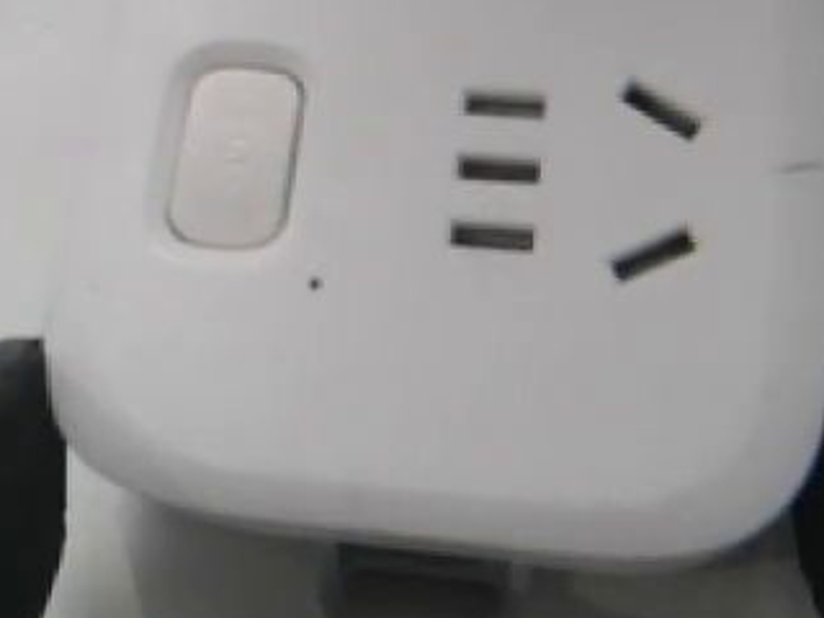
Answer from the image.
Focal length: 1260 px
| 3D dist the power strip seen at x=449, y=261 to the switch seen at x=238, y=145 | 23mm |
| the switch seen at x=238, y=145 real width | 11mm |
| the switch seen at x=238, y=145 camera range | 118mm |
| true length of the switch seen at x=238, y=145 | 17mm |
